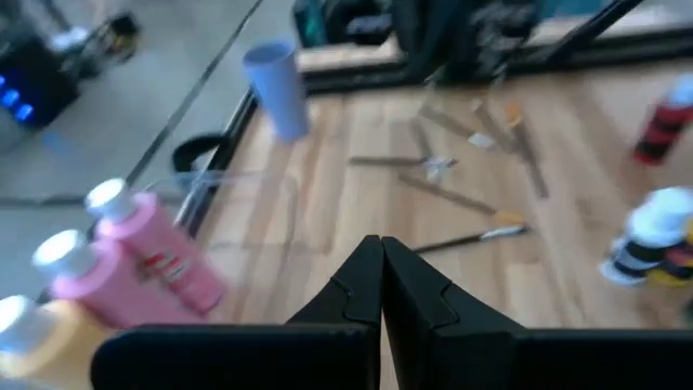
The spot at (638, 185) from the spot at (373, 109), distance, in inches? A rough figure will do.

14 inches

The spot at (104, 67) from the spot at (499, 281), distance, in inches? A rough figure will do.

164 inches

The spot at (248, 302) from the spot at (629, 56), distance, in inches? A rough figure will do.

25 inches

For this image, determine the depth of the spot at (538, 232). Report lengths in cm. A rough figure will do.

37 centimeters

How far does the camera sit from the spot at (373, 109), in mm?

568 millimeters

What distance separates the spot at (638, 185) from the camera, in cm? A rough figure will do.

38 centimeters

